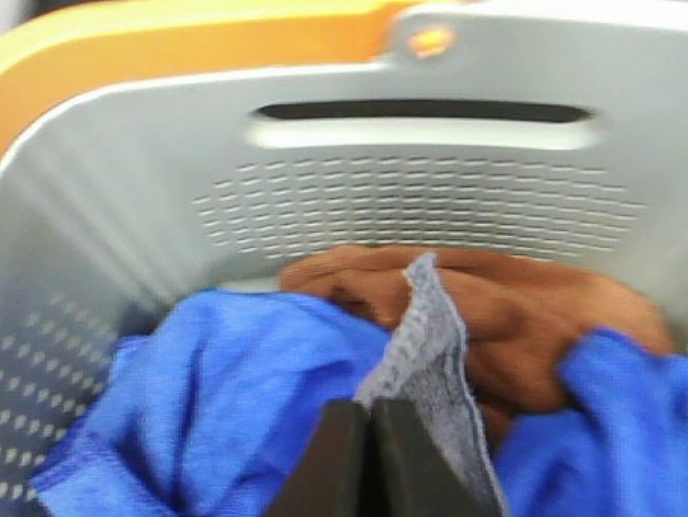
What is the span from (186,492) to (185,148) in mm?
118

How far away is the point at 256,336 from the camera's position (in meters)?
0.281

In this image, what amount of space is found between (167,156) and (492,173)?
114mm

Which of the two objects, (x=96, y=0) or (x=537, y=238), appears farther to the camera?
(x=96, y=0)

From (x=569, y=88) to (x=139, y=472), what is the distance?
18.5cm

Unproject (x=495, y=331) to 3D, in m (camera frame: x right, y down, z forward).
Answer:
(0.065, 0.032, 0.320)

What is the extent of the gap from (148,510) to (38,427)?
0.046m

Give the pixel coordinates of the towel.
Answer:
(436, 337)

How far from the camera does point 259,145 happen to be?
25.3 centimetres

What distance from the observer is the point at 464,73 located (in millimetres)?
216

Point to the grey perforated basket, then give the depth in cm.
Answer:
(111, 218), 26.6 cm

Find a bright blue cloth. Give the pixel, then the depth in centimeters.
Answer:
(210, 411), 27.0 centimeters

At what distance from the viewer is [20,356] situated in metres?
0.234

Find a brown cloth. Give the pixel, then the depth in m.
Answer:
(520, 309), 0.318 m

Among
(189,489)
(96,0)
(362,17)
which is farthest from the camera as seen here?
(96,0)

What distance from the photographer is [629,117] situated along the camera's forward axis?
228 mm

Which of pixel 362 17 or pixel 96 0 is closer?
pixel 362 17

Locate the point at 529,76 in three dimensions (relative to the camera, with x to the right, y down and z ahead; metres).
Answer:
(0.054, -0.053, 0.215)

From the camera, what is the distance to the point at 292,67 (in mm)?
216

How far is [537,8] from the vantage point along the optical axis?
0.632 feet

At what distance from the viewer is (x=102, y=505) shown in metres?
0.237
